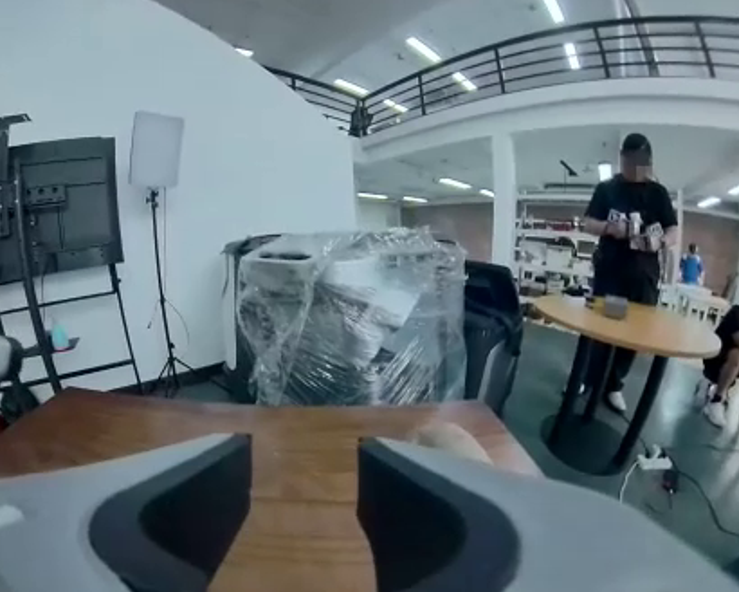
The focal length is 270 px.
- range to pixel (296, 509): 272 millimeters
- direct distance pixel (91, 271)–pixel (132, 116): 937 millimeters
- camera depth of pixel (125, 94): 950 millimeters
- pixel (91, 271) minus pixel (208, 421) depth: 538 millimeters
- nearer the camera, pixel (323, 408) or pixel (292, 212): pixel (323, 408)
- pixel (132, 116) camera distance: 1012 millimeters
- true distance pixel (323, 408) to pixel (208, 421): 216 millimeters
